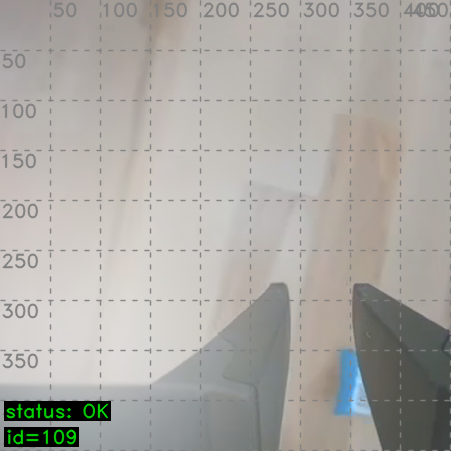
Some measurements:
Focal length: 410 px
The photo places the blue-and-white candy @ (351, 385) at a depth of 0.21 m.
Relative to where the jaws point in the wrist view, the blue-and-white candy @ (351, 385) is 0.09 m down.
